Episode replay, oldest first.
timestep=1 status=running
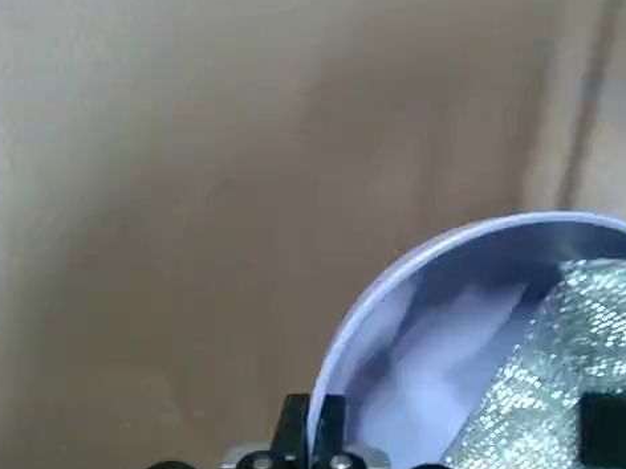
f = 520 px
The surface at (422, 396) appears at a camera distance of 179mm.
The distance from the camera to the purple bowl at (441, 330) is 175mm.
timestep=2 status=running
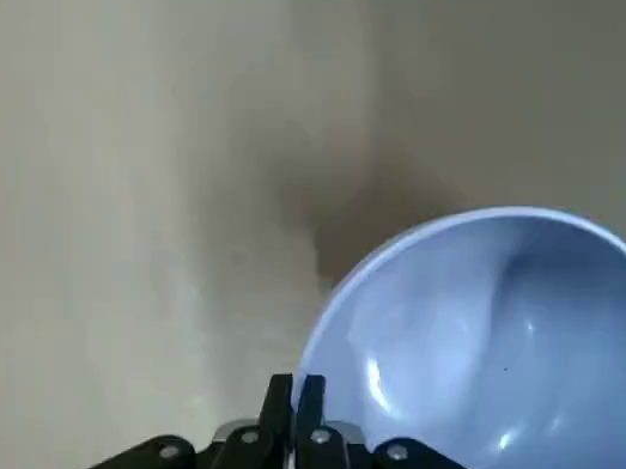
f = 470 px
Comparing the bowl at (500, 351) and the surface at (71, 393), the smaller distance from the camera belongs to the bowl at (500, 351).
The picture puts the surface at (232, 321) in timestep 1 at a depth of 186mm.
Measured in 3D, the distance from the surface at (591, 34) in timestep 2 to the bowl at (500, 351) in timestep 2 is 121mm.
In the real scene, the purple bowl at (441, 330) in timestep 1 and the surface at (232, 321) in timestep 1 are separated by 75mm, point to point.
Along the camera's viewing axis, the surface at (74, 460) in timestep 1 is 188mm out.
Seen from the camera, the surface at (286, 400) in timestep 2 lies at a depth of 132mm.
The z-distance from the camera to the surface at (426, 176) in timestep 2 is 185mm.
